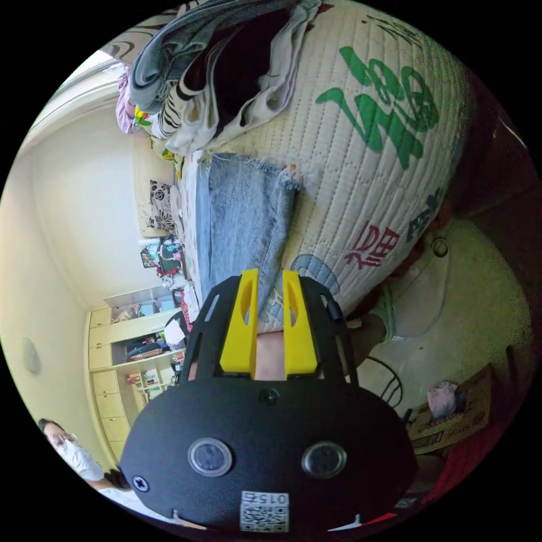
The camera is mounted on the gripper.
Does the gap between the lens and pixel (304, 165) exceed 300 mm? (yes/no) no
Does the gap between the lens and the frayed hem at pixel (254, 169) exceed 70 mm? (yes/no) yes
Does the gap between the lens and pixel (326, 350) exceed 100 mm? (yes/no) no
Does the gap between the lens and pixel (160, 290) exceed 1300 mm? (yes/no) yes
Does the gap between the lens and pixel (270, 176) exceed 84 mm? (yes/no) yes
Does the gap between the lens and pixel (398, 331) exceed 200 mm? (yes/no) yes
